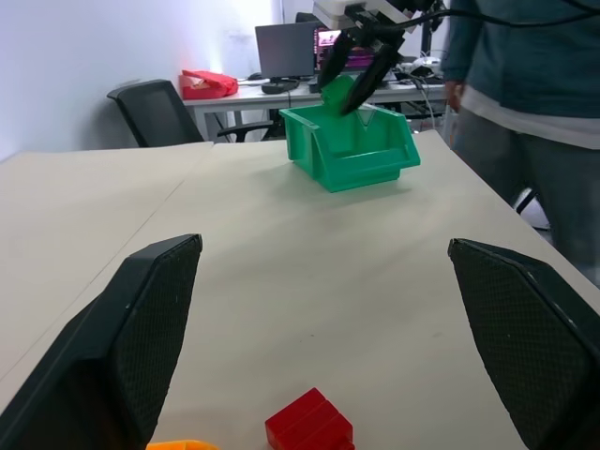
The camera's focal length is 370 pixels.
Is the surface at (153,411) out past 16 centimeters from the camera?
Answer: no
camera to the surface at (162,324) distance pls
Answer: 7.4 centimeters
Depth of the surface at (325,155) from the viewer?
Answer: 46.4 centimeters
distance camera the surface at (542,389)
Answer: 6.6 centimeters
